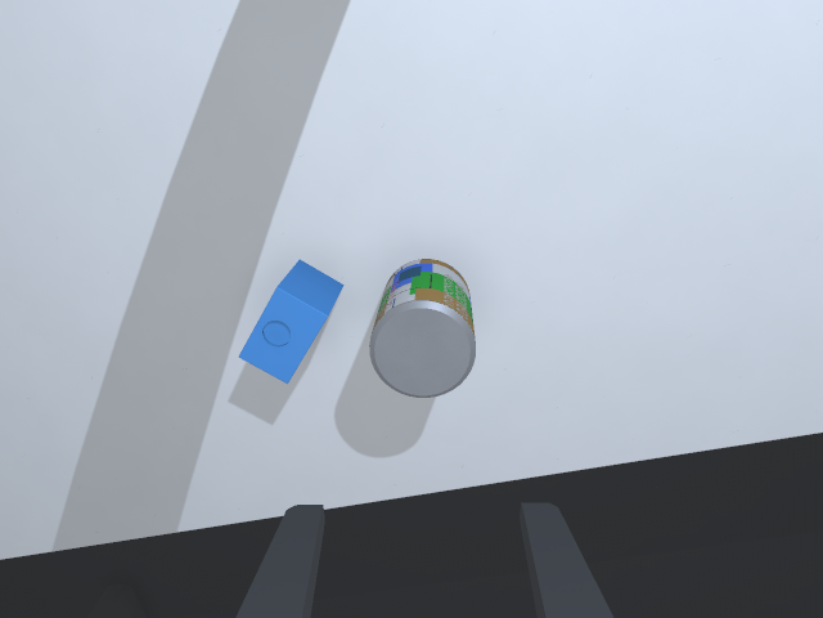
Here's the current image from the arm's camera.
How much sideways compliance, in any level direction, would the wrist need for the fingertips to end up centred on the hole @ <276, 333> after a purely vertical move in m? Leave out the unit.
0.158
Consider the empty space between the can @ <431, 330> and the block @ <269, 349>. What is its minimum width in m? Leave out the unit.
0.035
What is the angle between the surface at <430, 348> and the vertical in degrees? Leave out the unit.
90
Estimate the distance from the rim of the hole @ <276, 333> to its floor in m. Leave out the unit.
0.003
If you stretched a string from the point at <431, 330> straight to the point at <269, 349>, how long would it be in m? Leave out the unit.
0.133
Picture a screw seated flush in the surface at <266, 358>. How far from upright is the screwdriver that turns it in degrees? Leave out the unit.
0
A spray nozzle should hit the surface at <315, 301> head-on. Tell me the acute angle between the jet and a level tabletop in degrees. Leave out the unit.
1
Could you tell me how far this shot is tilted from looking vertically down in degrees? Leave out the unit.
21
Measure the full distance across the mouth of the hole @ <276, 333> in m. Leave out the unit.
0.022
